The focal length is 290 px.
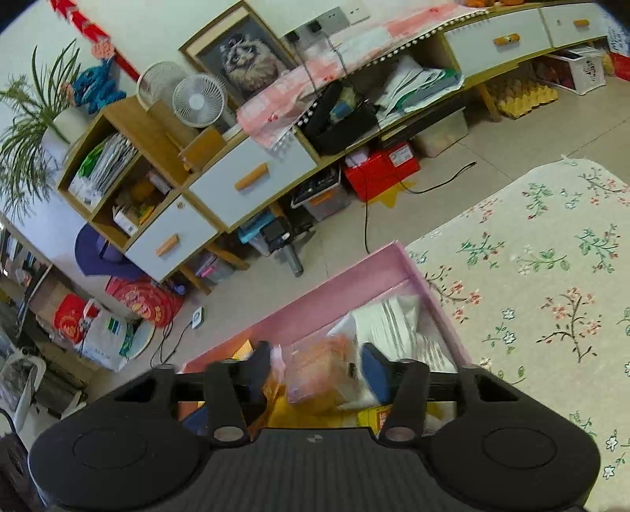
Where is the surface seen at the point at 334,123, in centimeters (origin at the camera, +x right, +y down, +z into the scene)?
(4.8, -42.4, 72.3)

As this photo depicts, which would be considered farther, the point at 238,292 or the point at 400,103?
the point at 238,292

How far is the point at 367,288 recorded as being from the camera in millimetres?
240

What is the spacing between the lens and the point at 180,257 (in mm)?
964

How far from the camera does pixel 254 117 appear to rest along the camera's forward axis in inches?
28.26

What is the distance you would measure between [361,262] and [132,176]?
3.490ft

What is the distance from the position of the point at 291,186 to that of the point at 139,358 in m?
1.130

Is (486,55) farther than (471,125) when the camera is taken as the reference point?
No

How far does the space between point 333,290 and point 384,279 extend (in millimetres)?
43

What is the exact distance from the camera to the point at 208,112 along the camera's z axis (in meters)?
0.764

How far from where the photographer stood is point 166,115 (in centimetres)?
74.3

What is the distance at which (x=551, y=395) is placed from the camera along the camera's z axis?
0.121 m

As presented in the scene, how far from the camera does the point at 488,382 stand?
0.074 meters

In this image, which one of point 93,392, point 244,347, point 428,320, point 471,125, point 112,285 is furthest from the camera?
point 93,392

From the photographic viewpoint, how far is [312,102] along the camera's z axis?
26.99 inches

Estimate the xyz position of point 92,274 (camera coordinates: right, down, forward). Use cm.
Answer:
(-91.2, -1.6, 93.6)

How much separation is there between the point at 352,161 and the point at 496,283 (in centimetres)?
74.4
